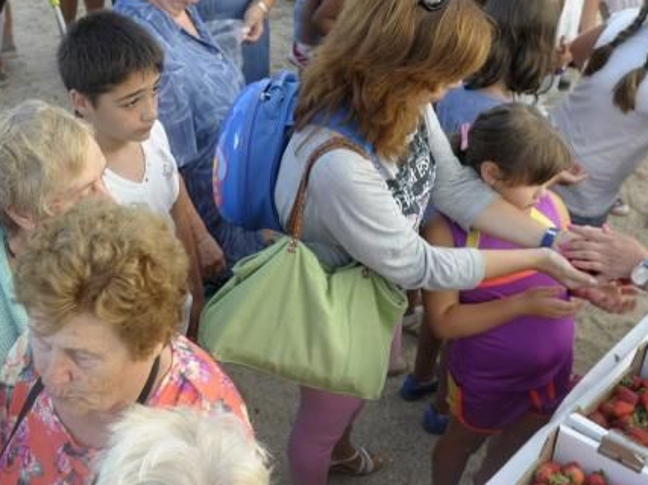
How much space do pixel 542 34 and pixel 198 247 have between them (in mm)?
1370

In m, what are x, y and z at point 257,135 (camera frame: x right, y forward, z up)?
(-0.19, 2.61, 0.30)

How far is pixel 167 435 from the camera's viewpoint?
149cm

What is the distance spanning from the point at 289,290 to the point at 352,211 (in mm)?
290

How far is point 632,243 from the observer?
2.80 meters

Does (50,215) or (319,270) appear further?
(319,270)

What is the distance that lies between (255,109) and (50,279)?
1047 mm

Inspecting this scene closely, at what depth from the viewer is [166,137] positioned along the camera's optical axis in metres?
3.17

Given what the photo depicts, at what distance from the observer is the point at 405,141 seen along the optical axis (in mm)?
2560

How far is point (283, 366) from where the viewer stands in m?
2.64

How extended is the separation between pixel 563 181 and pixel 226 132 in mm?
1326

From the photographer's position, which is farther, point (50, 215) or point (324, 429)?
point (324, 429)

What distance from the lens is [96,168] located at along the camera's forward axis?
229cm

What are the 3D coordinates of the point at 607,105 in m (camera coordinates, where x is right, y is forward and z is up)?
(1.00, 3.40, 0.48)

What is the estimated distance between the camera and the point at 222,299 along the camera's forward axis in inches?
106

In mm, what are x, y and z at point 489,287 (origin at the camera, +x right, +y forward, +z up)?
(498, 2893, -137)

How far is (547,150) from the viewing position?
2.76 m

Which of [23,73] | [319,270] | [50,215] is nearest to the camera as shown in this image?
[50,215]

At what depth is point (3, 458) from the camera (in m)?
2.05

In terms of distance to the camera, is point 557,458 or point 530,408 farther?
point 530,408

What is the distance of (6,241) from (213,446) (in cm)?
107

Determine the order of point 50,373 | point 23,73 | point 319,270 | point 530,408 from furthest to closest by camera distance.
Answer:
point 23,73 > point 530,408 > point 319,270 > point 50,373

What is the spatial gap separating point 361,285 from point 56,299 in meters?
1.09
